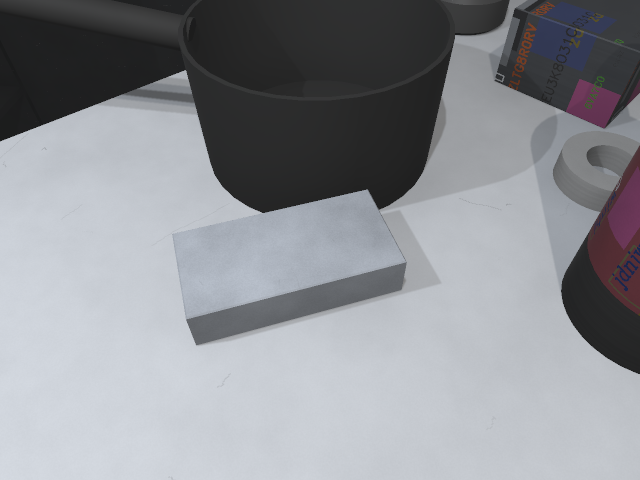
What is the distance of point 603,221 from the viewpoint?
0.827 feet

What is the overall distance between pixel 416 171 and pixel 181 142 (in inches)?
7.07

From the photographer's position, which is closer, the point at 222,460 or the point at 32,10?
the point at 222,460

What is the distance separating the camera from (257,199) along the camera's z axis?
33.3 cm

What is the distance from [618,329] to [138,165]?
322 millimetres

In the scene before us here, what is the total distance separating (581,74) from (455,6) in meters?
0.144

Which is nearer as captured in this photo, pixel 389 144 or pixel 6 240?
pixel 389 144

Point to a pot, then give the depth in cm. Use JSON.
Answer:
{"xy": [296, 61], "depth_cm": 42.3}

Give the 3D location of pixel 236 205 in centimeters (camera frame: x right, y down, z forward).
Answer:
(-5.7, -2.3, 34.7)

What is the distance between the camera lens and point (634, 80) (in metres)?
0.379

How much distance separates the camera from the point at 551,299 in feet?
0.966

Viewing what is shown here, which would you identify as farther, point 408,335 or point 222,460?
point 408,335

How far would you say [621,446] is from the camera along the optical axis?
0.241 metres

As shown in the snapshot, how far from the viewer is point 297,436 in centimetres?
24.5

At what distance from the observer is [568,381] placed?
262mm

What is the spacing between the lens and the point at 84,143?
1.285 feet

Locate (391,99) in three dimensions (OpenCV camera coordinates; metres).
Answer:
(0.038, -0.075, 0.274)

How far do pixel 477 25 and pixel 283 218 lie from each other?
313mm
